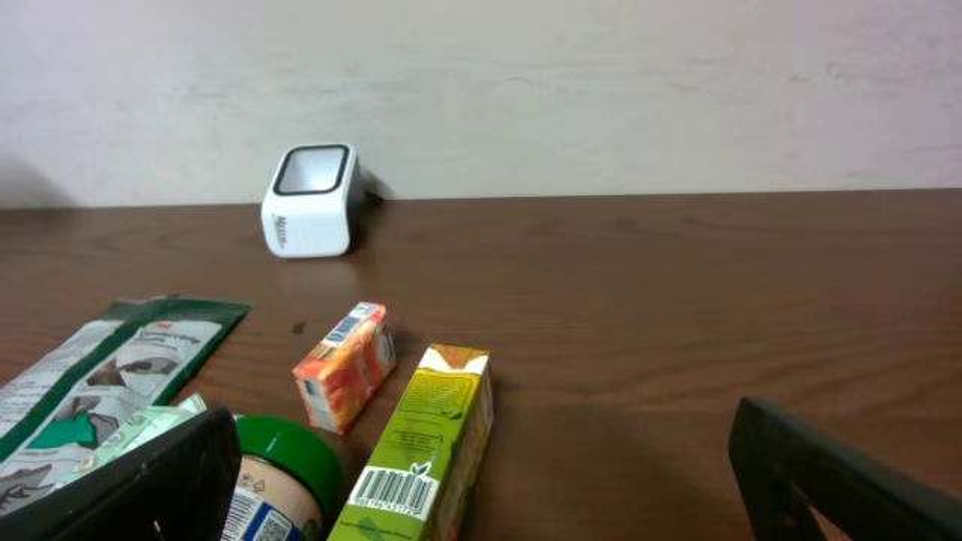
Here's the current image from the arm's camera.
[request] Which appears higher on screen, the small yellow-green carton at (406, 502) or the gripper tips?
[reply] The gripper tips.
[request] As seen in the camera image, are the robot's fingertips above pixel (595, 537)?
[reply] Yep.
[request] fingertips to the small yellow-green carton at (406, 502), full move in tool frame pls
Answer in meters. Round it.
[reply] 0.03 m left, then 0.10 m down, then 0.07 m forward.
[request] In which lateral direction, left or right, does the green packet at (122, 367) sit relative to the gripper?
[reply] Left.
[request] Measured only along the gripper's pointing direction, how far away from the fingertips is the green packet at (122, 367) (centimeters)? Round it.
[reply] 21 cm.
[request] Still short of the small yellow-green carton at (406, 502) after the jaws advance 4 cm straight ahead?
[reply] Yep.
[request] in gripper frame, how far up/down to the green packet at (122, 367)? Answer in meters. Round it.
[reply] 0.14 m down.
